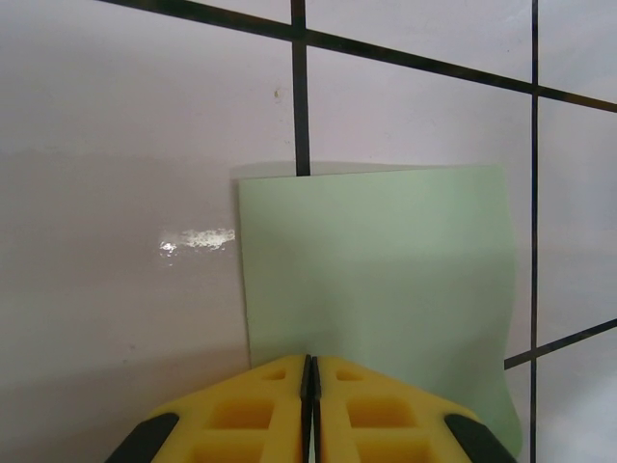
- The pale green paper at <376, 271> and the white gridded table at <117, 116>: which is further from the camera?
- The pale green paper.
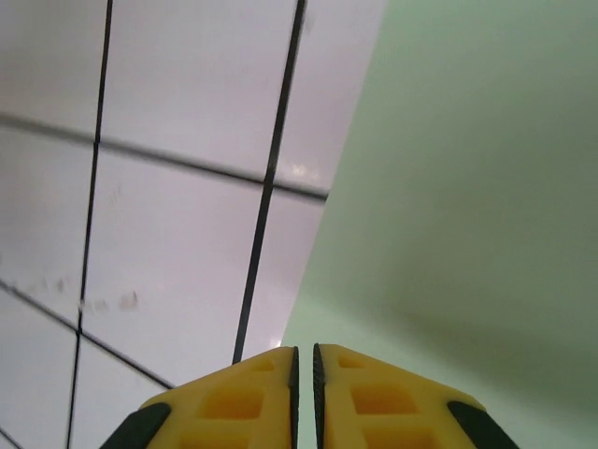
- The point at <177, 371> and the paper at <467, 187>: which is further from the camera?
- The point at <177, 371>.
